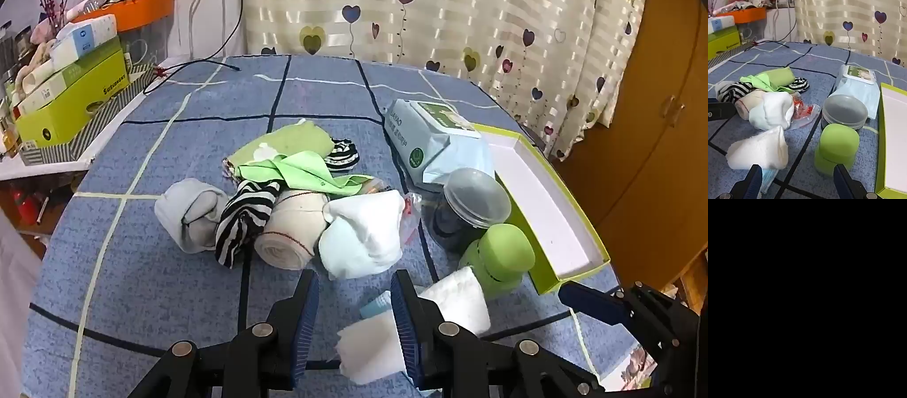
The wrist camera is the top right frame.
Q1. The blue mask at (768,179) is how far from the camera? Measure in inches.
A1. 6.4 in.

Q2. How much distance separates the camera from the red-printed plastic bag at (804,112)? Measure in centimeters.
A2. 26.3 cm.

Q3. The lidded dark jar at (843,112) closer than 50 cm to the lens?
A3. Yes.

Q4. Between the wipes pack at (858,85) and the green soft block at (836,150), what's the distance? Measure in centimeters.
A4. 14.7 cm.

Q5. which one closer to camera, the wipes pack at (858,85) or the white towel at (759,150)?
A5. The white towel.

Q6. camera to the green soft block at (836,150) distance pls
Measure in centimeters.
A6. 15.6 cm.

